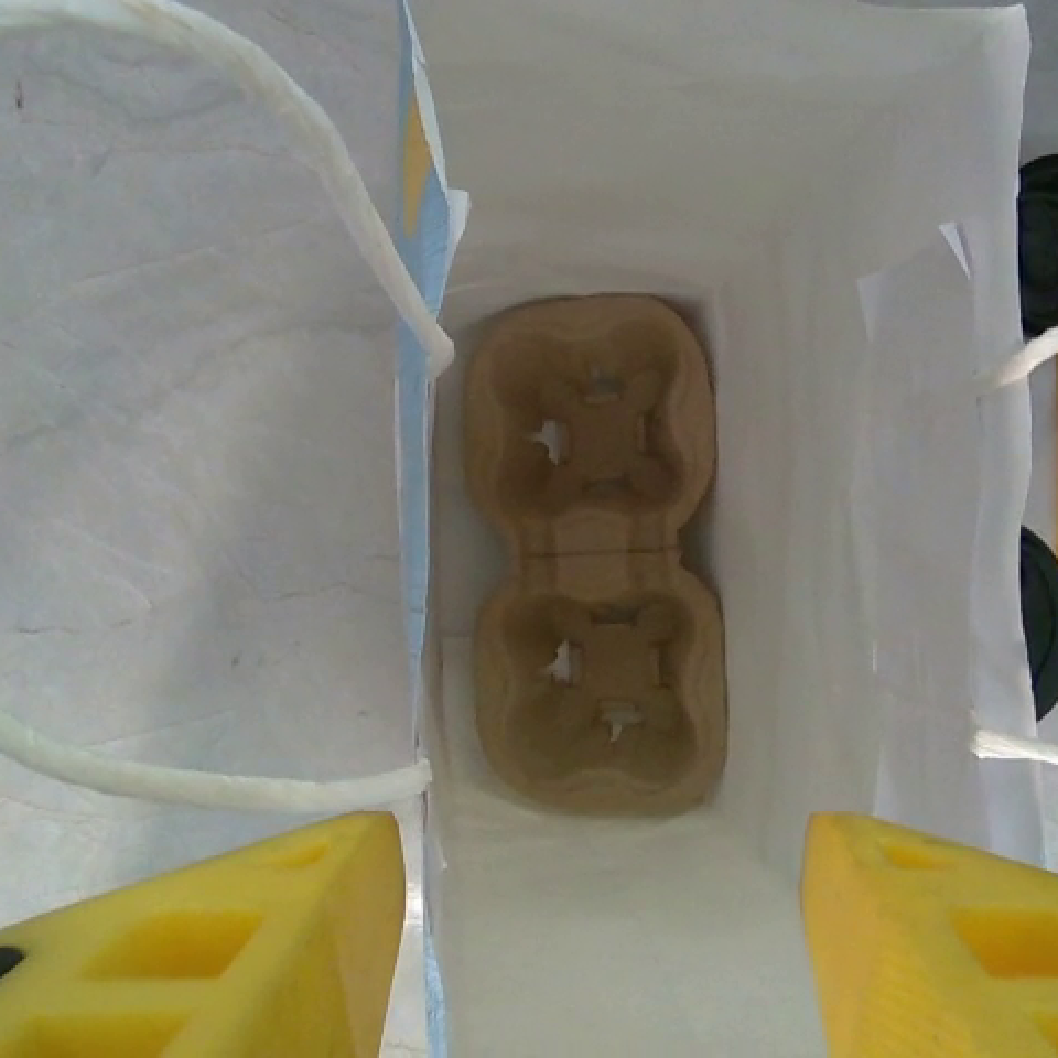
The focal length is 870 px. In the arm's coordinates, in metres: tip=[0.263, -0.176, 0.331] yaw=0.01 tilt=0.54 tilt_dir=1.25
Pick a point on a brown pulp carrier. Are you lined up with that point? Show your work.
Brown pulp carrier: at (591, 552)
Going straight down, the gripper lands at: (474, 653)
Offset right in the picture ~ 0.046 m
Offset up in the picture ~ 0.042 m
Picture right, in the arm's axes = (cos(yaw), sin(yaw)) = (cos(0.01), sin(0.01)) = (1.000, 0.010)
Picture up, in the arm's axes = (-sin(yaw), cos(yaw)) = (-0.010, 1.000)
Move = offset right * picture right + offset up * picture up = 0.046 * (1.000, 0.010) + 0.042 * (-0.010, 1.000) = (0.046, 0.042) m
Goal = tip + move = (0.263, -0.176) + (0.046, 0.042) = (0.309, -0.134) m
Distance to move = sqrt(0.046**2 + 0.042**2) = 0.062 m
Lined up (within 0.02 m)? 0.062 >= 0.02, so no
